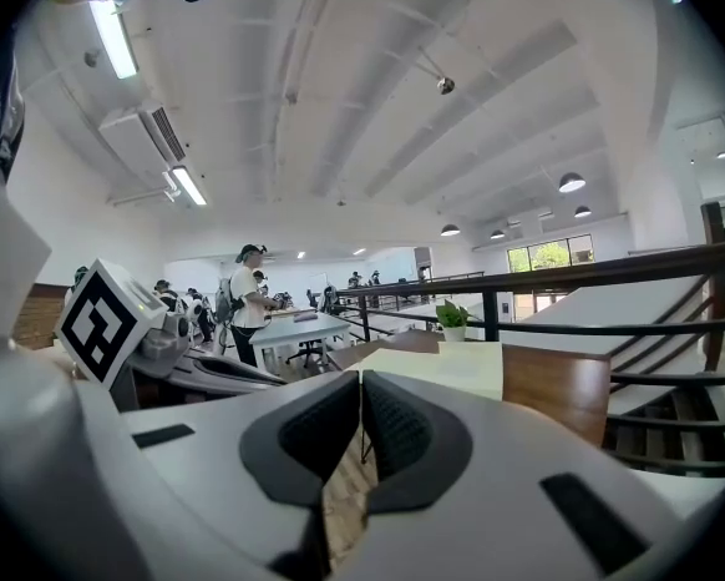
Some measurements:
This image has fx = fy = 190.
Can you tell how far the box located at <446, 364> is from the camera? approximately 0.62 meters
The spot at pixel <360, 107> and the spot at pixel <516, 208>: how much farther off is the second one? approximately 2.47 meters
what depth is the spot at pixel <204, 163> at approximately 2.27 meters
